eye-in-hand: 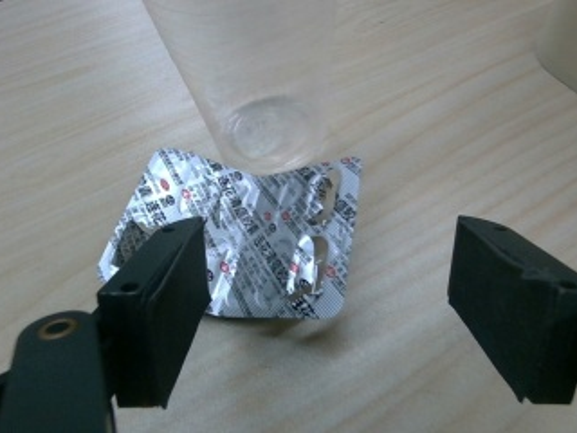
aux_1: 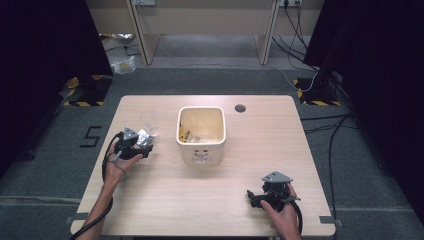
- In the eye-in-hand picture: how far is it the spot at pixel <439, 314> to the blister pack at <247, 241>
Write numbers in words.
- seven centimetres
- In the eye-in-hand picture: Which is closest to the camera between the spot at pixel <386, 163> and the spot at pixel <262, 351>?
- the spot at pixel <262, 351>
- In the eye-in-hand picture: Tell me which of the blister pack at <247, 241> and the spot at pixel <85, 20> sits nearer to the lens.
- the blister pack at <247, 241>
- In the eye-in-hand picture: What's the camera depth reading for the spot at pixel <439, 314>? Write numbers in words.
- thirteen centimetres
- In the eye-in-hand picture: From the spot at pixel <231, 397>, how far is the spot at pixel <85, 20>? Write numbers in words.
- twenty-four centimetres
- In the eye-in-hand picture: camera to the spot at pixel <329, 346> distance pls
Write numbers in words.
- thirteen centimetres
